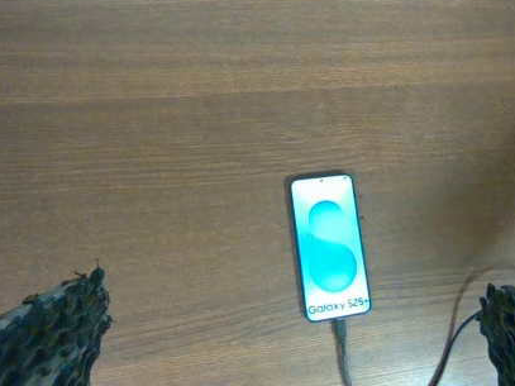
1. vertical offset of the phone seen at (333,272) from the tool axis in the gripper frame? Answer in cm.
Down 24.5 cm.
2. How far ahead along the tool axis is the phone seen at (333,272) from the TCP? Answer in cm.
28.7 cm.
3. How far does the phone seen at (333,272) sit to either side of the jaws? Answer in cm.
Right 3.5 cm.
